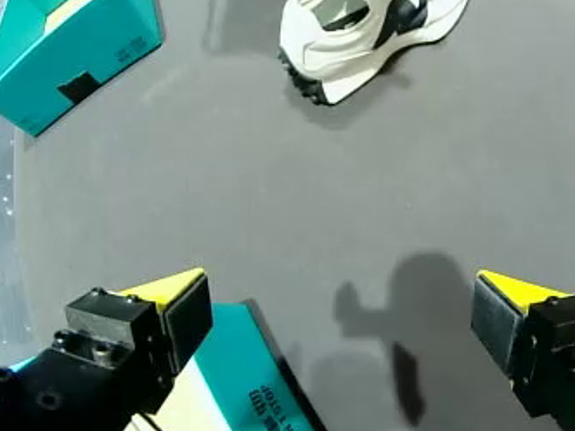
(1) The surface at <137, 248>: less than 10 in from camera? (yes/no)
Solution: No.
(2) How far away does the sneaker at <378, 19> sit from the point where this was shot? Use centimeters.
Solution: Looks like 32.1 cm.
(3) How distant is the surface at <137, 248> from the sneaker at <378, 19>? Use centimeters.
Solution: I'd say 37.7 cm.
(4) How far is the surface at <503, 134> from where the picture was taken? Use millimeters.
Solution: Maybe 335 mm.
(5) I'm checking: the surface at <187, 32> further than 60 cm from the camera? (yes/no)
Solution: No.
